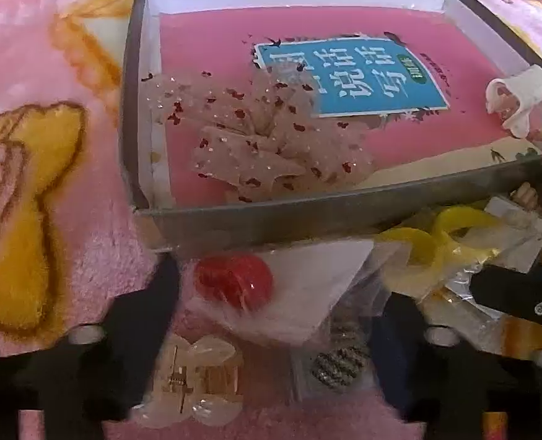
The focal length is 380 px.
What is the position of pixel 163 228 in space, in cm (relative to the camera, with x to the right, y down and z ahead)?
(-4.0, 0.3, 13.8)

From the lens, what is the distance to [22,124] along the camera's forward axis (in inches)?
7.90

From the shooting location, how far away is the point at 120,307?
88 millimetres

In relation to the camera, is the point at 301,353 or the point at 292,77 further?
the point at 292,77

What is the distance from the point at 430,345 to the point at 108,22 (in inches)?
12.39

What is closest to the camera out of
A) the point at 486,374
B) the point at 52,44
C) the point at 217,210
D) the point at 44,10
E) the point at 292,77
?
the point at 486,374

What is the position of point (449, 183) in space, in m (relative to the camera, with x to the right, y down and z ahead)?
(0.082, -0.015, 0.161)

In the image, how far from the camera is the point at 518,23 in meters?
0.336

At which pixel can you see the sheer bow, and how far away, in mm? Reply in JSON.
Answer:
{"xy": [282, 142], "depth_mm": 168}

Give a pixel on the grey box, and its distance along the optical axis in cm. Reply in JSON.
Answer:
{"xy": [387, 210], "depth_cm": 16.7}

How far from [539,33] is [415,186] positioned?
0.365m

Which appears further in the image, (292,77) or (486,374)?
(292,77)

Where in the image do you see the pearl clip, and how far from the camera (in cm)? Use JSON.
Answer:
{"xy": [195, 374], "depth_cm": 12.0}

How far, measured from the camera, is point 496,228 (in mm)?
168

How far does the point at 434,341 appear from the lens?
79 mm

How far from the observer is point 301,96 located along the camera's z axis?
189 mm

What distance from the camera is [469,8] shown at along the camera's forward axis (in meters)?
0.294

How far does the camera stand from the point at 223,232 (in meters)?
0.151

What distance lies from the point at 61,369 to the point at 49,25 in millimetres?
313

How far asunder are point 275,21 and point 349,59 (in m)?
0.075
